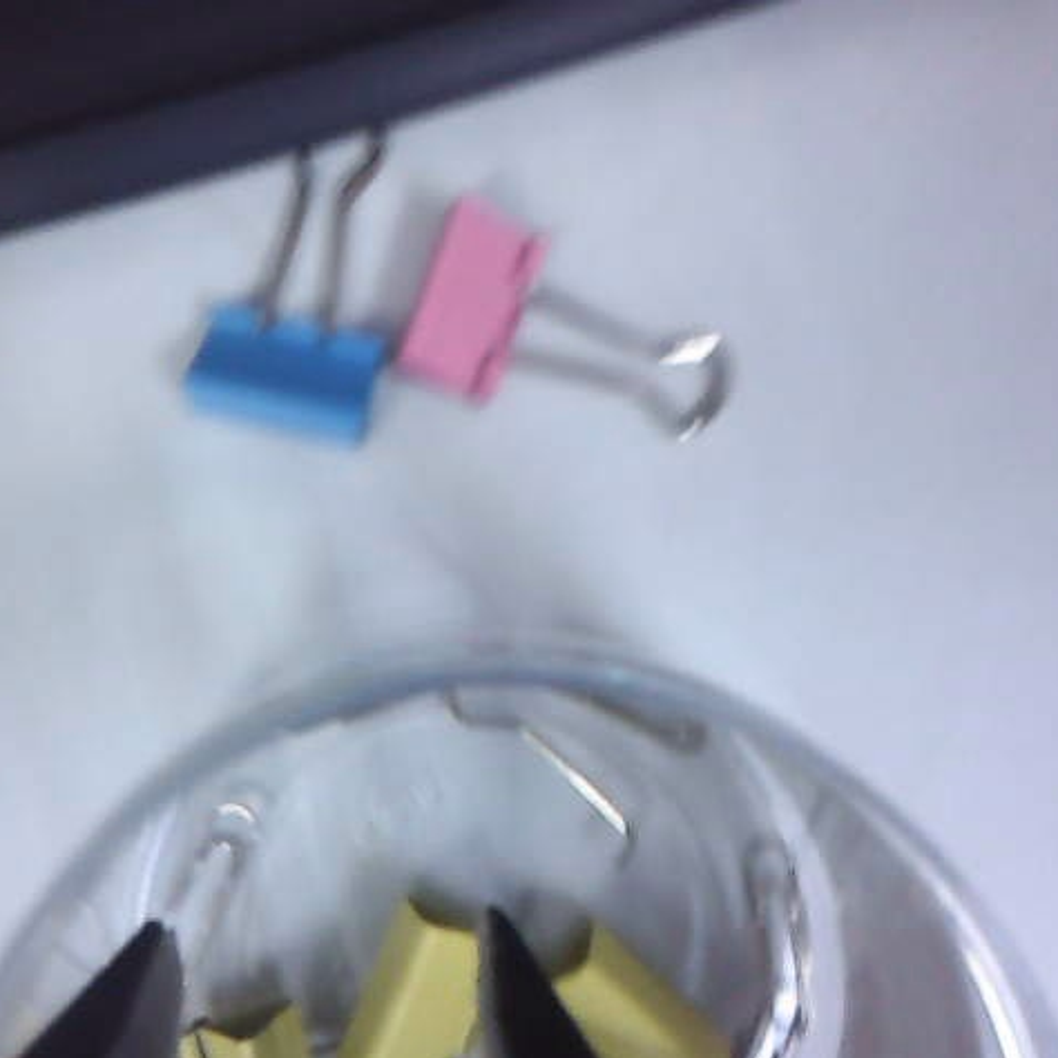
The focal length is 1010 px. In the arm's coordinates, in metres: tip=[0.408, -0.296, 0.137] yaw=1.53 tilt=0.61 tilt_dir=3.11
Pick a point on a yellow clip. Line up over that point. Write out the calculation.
Yellow clip: at (422, 1005)
Going straight down, the gripper lands at: (361, 840)
Offset right in the picture ≈ 0.009 m
Offset up in the picture ≈ -0.022 m
Picture right, in the arm's axes = (cos(yaw), sin(yaw)) = (cos(1.53), sin(1.53)) = (0.041, 0.999)
Picture up, in the arm's axes = (-sin(yaw), cos(yaw)) = (-0.999, 0.041)
Move = offset right * picture right + offset up * picture up = 0.009 * (0.041, 0.999) + (-0.022) * (-0.999, 0.041) = (0.022, 0.008) m
Goal = tip + move = (0.408, -0.296) + (0.022, 0.008) = (0.430, -0.288) m
Distance to move = sqrt(0.022^2 + 0.008^2) = 0.023 m
Lined up before moving (within 0.02 m)? 0.023 >= 0.02, so no
